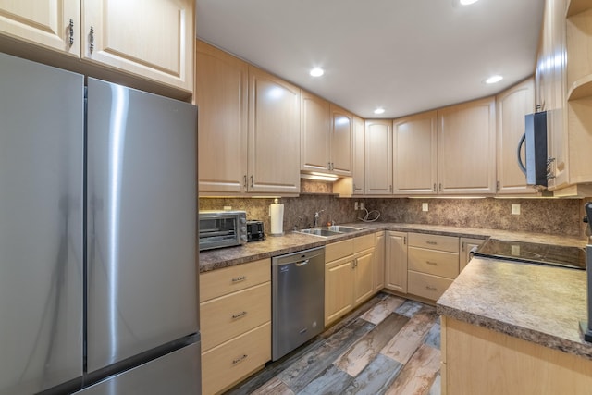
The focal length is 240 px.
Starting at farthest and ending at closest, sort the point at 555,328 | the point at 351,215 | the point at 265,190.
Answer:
the point at 351,215 → the point at 265,190 → the point at 555,328

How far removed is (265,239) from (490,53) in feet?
7.41

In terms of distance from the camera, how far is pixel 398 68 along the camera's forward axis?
2.00 meters

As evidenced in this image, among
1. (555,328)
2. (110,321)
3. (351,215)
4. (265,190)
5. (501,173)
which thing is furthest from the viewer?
(351,215)

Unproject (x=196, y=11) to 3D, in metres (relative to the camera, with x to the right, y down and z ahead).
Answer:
(-0.58, -1.08, 1.40)

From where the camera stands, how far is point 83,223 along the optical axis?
0.91m

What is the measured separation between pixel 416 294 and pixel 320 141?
2.12 m

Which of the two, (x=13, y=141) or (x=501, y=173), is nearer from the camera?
(x=13, y=141)

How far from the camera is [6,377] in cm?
78

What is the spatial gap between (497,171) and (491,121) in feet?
1.72

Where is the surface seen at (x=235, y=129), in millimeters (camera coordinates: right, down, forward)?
(-459, -511, 1832)

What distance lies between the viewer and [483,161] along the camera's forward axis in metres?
2.57

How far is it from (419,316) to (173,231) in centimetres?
259

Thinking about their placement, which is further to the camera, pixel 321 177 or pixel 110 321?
pixel 321 177

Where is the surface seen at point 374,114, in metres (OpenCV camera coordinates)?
(1.01, -1.08, 3.13)

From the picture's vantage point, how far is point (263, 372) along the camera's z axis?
175 cm

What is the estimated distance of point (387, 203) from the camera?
3.70 metres

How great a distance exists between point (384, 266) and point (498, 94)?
7.34 ft

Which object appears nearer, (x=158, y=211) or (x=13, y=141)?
(x=13, y=141)

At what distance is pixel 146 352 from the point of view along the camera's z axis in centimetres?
107

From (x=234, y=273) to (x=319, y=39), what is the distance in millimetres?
1641

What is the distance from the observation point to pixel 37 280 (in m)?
0.82

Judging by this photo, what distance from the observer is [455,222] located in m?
3.09
